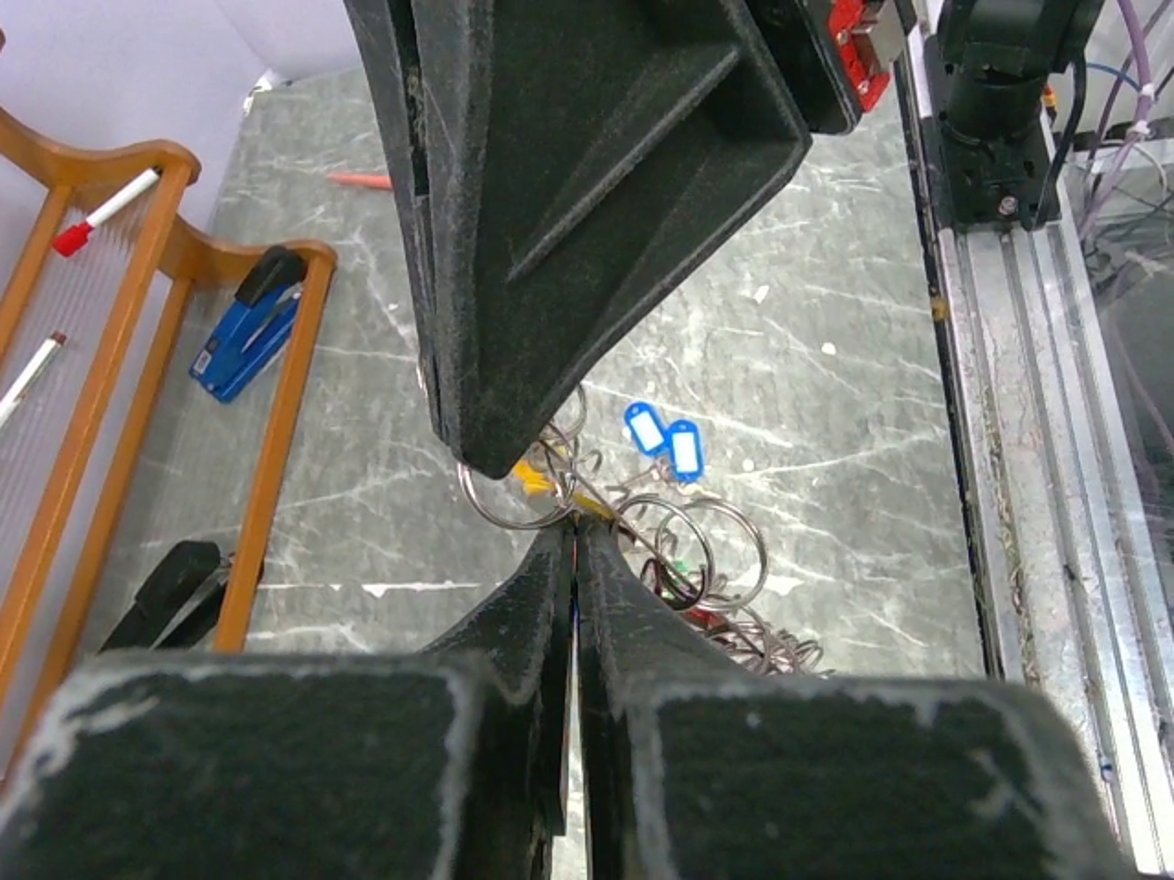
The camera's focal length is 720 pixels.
Query: How long is the blue stapler at x=254, y=329, as best you can tell, in inches? Leave out the unit.
Result: 5.9
Query: Report the depth value at the blue stapler at x=254, y=329. [inches] Leave out the unit.
Result: 25.9
